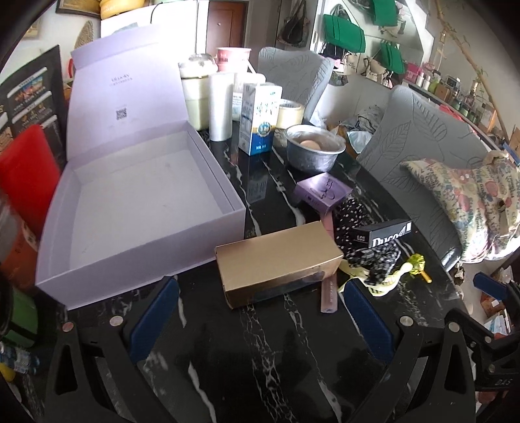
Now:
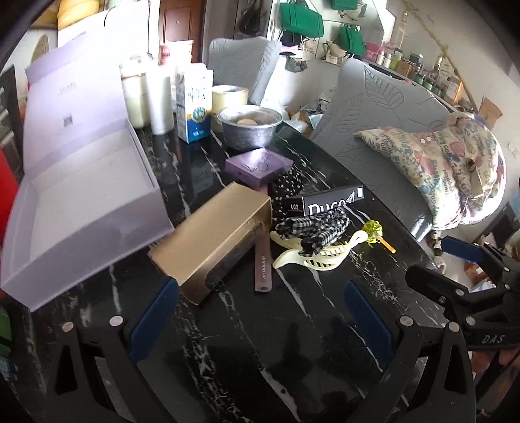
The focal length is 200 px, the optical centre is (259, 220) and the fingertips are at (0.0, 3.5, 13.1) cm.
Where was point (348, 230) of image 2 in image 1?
[398, 261]
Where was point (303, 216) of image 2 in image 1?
[368, 248]
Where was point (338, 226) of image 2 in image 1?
[392, 259]
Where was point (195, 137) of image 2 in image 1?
[257, 150]
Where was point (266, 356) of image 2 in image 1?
[324, 369]
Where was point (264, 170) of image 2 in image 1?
[332, 198]
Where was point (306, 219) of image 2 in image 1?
[370, 251]
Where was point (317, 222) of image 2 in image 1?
[377, 254]
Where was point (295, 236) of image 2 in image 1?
[361, 266]
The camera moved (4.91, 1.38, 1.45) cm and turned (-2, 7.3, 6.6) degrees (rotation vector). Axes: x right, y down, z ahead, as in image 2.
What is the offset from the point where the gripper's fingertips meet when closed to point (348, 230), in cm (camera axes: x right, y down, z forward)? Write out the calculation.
In image 1: (398, 261)
Lens distortion: too large to triangulate
Depth ≈ 22.3 cm
Right of the camera ≈ 10.8 cm
Down from the camera ≈ 1.2 cm
Offset = (right, down, depth) - fingertips = (10.8, 1.2, 22.3) - (0.0, 3.5, 13.1) = (10.8, -2.3, 9.2) cm
Is that point where the fingertips would close? no
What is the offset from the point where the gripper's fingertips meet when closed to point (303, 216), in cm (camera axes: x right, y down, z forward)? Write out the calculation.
In image 1: (368, 248)
Lens distortion: too large to triangulate
Depth ≈ 18.1 cm
Right of the camera = (x - centre x) * depth / focal length = (303 - 259) * 18.1 / 200 = 4.0 cm
Down from the camera = (y - centre y) * depth / focal length = (216 - 220) * 18.1 / 200 = -0.4 cm
Offset = (right, down, depth) - fingertips = (4.0, -0.4, 18.1) - (0.0, 3.5, 13.1) = (4.0, -3.9, 5.0) cm
Is that point where the fingertips would close? no
